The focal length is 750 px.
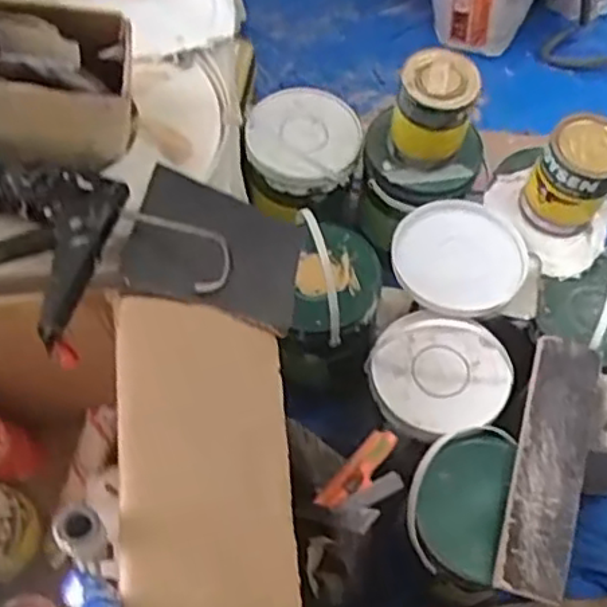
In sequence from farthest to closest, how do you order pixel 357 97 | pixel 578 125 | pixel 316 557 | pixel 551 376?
pixel 357 97 → pixel 578 125 → pixel 551 376 → pixel 316 557

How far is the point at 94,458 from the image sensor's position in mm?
768

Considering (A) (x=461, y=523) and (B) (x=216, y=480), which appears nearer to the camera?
(B) (x=216, y=480)

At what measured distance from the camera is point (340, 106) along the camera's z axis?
47.10 inches

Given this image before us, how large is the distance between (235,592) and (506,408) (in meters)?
0.476

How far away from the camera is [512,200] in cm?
110.0

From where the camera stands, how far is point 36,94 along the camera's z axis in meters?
0.623

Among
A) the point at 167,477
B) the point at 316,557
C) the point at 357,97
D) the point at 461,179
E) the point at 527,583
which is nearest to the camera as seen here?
the point at 167,477

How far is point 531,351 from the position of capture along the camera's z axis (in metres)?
0.959

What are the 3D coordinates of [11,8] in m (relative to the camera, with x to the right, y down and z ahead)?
(-0.242, -0.243, 0.641)

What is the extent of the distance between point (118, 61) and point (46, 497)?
1.489 ft

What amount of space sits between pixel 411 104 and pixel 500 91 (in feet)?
1.844

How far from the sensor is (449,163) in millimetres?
1101

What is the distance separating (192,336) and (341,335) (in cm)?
36.8

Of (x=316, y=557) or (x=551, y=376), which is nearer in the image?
(x=316, y=557)

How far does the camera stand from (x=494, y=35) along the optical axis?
1554mm

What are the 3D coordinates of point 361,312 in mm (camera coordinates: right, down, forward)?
(75, 12, 964)

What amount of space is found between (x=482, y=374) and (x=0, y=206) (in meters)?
0.585

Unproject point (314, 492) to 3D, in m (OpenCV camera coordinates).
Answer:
(0.011, 0.178, 0.696)

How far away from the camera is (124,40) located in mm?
663

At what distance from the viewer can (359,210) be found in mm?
1415

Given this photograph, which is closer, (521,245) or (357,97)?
(521,245)

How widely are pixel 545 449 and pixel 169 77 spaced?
0.577 metres
